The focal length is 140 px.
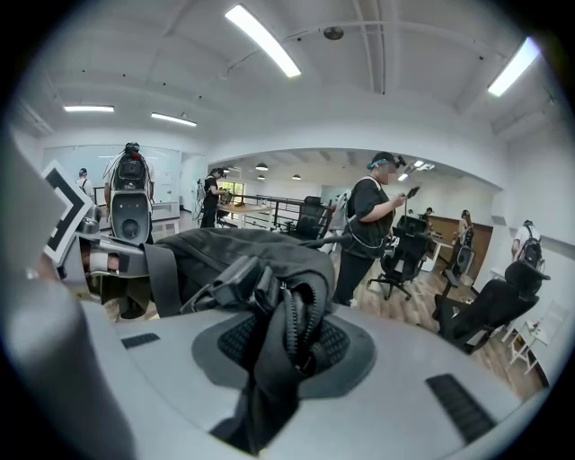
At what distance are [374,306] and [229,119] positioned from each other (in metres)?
5.97

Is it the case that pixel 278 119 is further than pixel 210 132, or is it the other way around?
pixel 210 132

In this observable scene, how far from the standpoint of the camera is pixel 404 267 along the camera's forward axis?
1.33 meters

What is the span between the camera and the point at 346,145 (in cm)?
222.6

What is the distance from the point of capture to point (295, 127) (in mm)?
2645

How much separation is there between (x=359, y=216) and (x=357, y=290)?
52.05 inches

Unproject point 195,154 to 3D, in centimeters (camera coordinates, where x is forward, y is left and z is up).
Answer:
(389.8, 336.9, 272.6)

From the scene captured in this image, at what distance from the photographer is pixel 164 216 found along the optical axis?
4.206 ft

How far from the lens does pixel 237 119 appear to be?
3.38m

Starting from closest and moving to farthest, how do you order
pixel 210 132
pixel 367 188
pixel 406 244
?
pixel 367 188, pixel 406 244, pixel 210 132

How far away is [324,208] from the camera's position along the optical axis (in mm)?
2432

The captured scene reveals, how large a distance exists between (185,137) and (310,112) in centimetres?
401.9

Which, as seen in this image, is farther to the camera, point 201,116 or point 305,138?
point 201,116

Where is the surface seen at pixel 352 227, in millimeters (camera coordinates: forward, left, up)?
(1005, -496, 25)

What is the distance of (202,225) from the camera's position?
2.67m

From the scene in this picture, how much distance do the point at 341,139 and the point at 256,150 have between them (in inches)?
86.01

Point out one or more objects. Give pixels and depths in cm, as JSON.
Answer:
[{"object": "person", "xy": [372, 228], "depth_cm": 93.2}]

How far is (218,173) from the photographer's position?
2.46m
